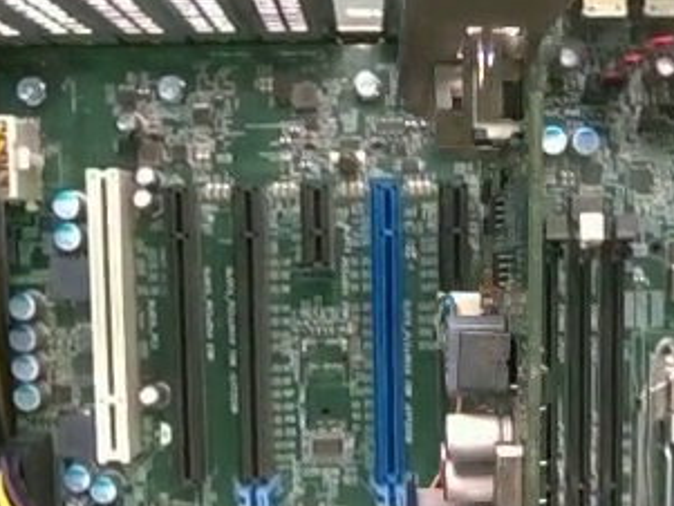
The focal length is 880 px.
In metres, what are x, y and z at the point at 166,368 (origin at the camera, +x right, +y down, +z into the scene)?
(-0.051, 0.035, 0.271)

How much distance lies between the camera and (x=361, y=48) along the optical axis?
0.880 ft

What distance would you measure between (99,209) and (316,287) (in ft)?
0.219

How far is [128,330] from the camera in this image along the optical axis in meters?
0.265

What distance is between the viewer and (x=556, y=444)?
10.42 inches

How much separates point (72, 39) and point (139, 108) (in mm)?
27

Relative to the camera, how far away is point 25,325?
266 mm

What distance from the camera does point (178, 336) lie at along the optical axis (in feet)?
0.875

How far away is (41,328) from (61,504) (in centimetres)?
5.4

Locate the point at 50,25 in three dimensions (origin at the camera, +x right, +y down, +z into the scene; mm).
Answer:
(-78, -62, 250)

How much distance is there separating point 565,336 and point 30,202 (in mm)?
164

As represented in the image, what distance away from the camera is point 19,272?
0.273 m

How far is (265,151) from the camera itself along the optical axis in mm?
269

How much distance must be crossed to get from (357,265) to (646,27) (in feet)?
0.368

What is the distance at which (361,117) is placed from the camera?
10.56 inches

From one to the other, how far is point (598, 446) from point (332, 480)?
0.083 m

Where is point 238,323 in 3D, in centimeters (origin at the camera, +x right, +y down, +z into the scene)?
(-2.9, 2.2, 26.9)

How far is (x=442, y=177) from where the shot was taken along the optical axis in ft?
0.875
